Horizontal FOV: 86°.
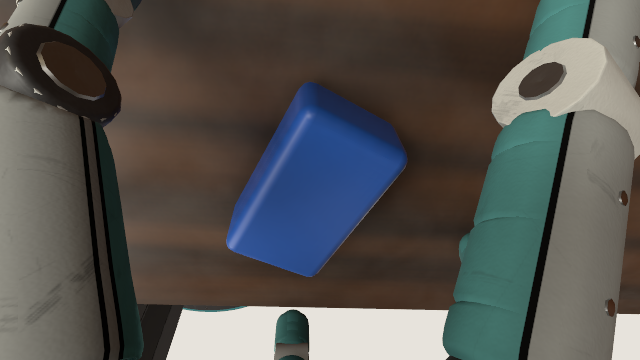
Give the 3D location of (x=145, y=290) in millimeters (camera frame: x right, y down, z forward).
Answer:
(-99, 63, 195)

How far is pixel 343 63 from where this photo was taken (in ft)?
0.415

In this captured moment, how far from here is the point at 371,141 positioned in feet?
0.371

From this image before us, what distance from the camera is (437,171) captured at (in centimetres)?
15.6

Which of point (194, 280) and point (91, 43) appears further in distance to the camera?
point (194, 280)

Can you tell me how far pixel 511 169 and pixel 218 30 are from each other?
0.105m

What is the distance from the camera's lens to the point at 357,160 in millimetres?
115

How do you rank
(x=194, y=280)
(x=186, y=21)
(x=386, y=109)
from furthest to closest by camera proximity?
(x=194, y=280), (x=386, y=109), (x=186, y=21)

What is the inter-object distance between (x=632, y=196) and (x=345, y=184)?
0.152 m

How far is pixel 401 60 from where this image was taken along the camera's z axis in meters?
0.127

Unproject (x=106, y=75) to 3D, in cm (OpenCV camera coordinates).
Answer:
(-3.9, -1.9, 6.2)

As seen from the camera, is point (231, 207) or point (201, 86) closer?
point (201, 86)

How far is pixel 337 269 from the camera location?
0.626 feet

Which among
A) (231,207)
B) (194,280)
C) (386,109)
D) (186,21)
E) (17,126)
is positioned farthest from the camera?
(194,280)

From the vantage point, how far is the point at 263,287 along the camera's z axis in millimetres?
197

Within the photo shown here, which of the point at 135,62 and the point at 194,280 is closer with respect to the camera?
the point at 135,62

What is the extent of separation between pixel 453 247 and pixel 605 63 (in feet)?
0.488

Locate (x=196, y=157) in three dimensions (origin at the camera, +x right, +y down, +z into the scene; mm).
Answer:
(-53, -10, 147)

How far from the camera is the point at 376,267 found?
0.627ft

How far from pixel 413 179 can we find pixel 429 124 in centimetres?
2.8

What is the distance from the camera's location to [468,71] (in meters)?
0.130
